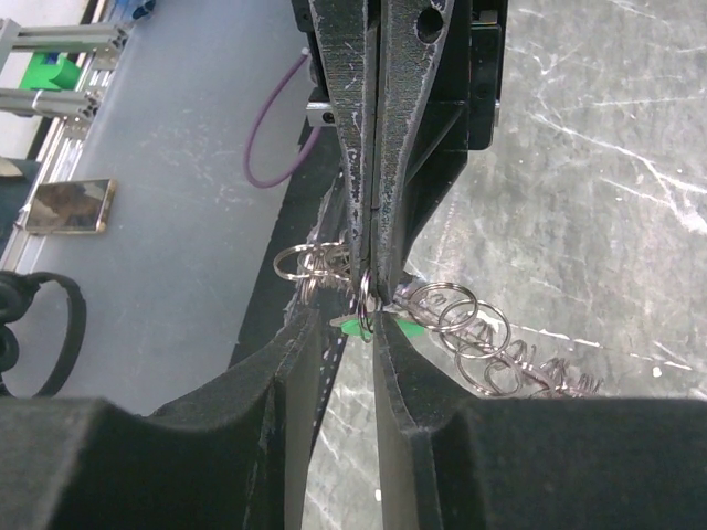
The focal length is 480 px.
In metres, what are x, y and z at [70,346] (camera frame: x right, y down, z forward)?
(-0.347, 0.100, 0.590)

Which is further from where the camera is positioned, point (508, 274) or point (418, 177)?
point (508, 274)

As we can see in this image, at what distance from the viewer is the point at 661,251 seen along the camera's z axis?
37.4 centimetres

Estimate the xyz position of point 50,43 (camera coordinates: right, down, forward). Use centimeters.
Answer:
(-50.2, -36.6, 79.2)

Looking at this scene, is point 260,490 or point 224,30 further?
point 224,30

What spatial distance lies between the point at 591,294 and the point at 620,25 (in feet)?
0.84

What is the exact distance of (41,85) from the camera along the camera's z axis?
2.599 ft

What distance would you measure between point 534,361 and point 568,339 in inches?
1.28

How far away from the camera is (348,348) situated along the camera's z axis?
460mm

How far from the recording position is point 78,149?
71.5 cm

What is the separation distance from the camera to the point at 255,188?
0.55m

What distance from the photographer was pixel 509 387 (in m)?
0.39

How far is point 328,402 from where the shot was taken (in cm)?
45.4

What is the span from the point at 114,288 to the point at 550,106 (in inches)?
21.32

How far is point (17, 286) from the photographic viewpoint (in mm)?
627

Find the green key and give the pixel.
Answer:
(354, 326)

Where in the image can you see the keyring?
(461, 326)

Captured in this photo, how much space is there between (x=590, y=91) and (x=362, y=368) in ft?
1.08
